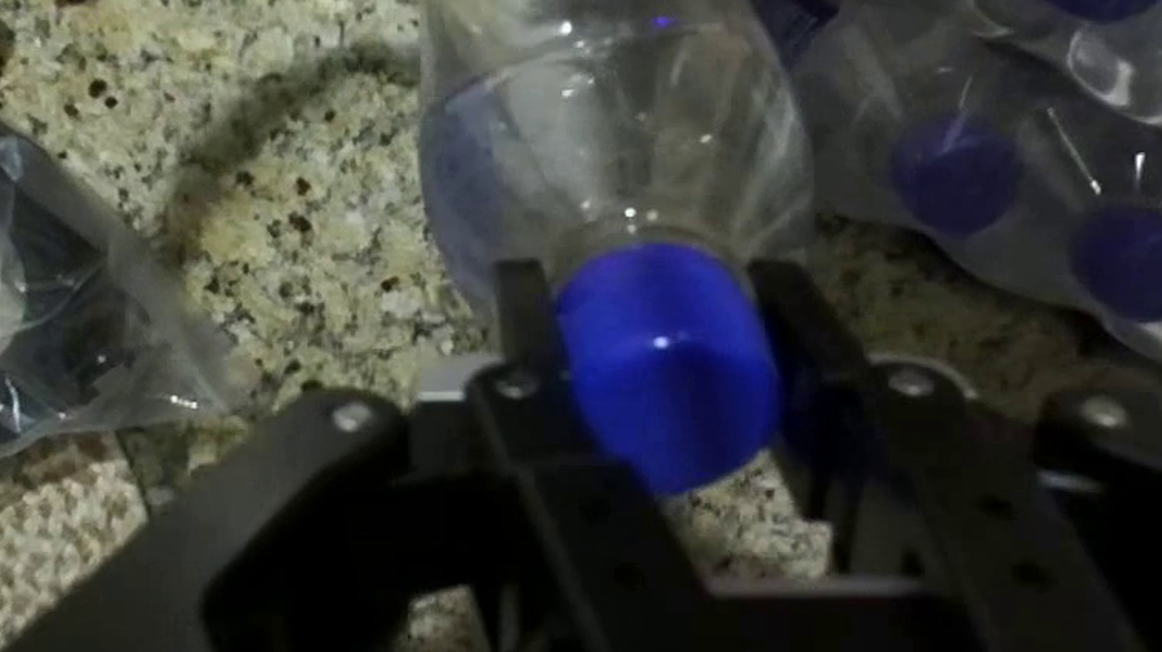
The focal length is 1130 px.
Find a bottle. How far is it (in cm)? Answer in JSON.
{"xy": [611, 142], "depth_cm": 17.0}
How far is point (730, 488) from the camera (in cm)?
40.2
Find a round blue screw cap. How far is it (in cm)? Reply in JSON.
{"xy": [673, 368], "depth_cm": 13.8}
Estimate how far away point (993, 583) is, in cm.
8.9
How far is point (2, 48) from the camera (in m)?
0.323
